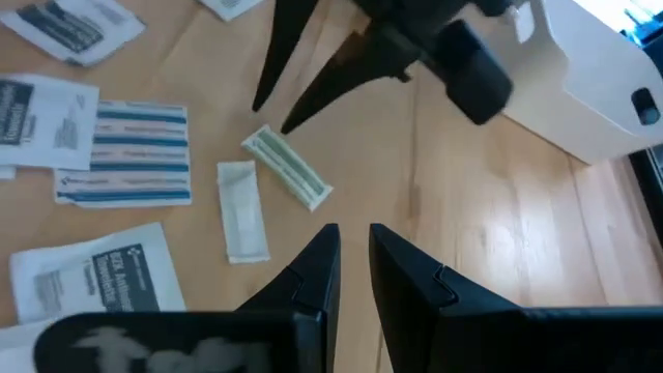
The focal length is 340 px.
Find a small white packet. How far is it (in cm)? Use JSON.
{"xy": [247, 250], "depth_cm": 18.0}
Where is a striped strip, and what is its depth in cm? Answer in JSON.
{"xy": [105, 114], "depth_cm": 17.8}
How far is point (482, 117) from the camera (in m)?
0.176
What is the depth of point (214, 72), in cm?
22.0
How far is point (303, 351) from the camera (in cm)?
3.7
